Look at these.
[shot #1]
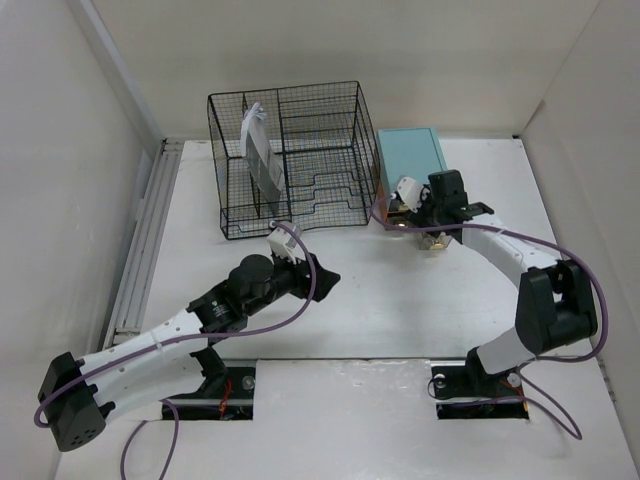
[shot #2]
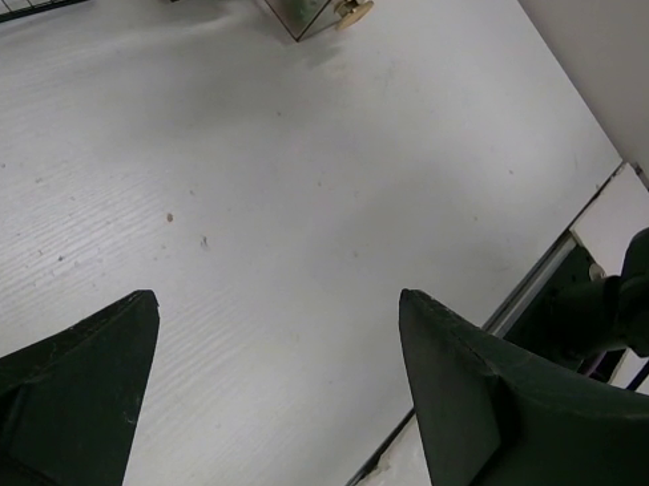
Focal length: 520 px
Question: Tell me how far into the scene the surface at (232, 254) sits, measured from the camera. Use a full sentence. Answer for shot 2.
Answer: From where the picture was taken, the surface at (232, 254) is about 34.4 cm away.

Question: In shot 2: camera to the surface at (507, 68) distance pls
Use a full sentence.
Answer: The range from the camera to the surface at (507, 68) is 60.5 cm.

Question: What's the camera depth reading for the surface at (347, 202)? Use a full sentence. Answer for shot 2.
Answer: The surface at (347, 202) appears at a camera distance of 41.3 cm.

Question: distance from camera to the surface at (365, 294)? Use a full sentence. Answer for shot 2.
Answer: The camera sees the surface at (365, 294) at a depth of 39.3 cm.

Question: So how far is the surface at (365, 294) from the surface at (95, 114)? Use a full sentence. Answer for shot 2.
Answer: The distance of the surface at (365, 294) from the surface at (95, 114) is about 22.4 cm.

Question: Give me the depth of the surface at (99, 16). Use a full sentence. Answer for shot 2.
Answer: The surface at (99, 16) appears at a camera distance of 34.5 cm.

